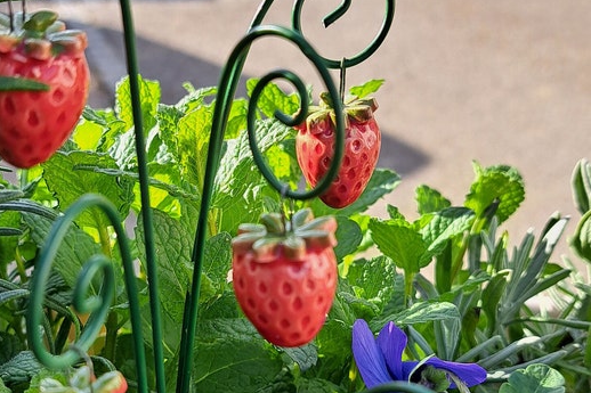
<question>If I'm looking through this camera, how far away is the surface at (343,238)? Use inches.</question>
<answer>Estimated at 25.6 inches.</answer>
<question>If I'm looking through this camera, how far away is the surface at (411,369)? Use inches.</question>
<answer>Estimated at 22.8 inches.</answer>
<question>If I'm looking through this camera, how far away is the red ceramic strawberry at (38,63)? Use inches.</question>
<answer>Estimated at 18.1 inches.</answer>
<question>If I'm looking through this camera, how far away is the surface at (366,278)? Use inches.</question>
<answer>Estimated at 25.0 inches.</answer>
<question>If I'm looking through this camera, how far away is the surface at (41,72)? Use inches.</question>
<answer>Estimated at 18.1 inches.</answer>
